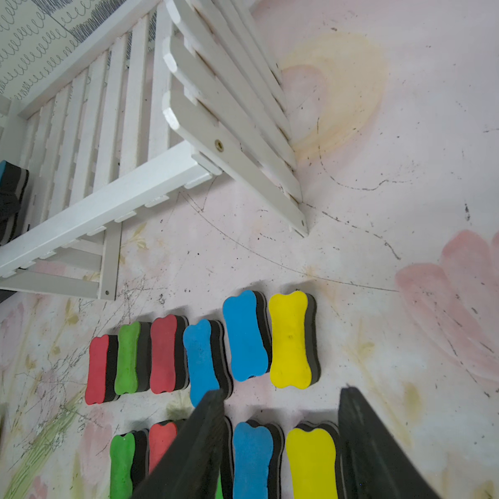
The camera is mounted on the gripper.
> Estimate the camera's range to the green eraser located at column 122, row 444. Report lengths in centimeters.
28.9
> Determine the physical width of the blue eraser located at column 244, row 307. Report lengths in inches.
1.5
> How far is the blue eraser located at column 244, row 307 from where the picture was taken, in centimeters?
26.1
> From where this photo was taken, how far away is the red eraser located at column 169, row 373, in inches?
11.2
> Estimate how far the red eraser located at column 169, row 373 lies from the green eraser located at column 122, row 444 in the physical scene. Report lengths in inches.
3.5
